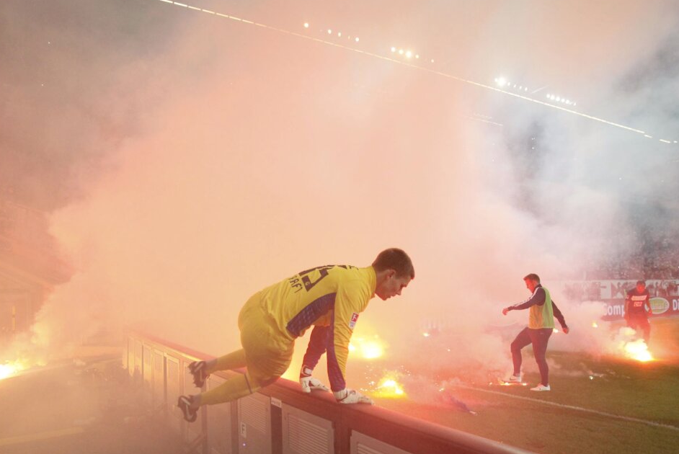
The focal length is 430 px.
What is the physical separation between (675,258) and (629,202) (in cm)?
364

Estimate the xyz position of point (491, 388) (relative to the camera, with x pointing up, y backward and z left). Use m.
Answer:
(-2.08, -5.46, -1.95)

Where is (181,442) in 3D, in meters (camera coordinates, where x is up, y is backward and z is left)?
(-1.99, -3.89, 1.45)

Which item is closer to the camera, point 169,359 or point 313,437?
point 313,437

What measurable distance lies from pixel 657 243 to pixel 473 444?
2563 cm

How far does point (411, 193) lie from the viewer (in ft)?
38.8

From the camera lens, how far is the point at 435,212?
469 inches

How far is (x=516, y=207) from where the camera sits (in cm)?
1287

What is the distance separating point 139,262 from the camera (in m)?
9.76

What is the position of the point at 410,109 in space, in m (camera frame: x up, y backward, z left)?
(3.44, -12.84, -2.10)

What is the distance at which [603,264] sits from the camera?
18.4 meters

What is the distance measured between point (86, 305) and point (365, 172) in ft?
25.3

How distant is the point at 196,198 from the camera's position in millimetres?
9729

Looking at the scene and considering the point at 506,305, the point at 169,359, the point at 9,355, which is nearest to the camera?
the point at 169,359

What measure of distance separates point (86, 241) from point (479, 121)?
12.1 m

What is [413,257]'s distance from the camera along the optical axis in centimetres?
1140

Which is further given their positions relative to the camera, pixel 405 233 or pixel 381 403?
pixel 405 233

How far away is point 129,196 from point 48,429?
21.0 ft

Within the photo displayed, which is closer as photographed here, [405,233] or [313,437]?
[313,437]

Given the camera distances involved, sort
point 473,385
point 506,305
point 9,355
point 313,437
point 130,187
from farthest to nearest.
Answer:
point 506,305 > point 130,187 > point 9,355 > point 473,385 > point 313,437

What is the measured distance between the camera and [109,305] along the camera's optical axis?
33.1 feet

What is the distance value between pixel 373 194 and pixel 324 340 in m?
8.92

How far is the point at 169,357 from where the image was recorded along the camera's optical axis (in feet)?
14.3
